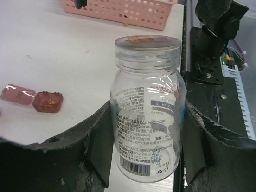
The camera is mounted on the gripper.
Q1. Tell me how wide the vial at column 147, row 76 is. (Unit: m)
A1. My estimate is 0.045 m.

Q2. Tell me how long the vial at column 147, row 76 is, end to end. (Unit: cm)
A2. 9.5 cm, roughly.

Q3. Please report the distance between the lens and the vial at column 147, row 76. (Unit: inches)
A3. The camera is 3.8 in from the vial at column 147, row 76.

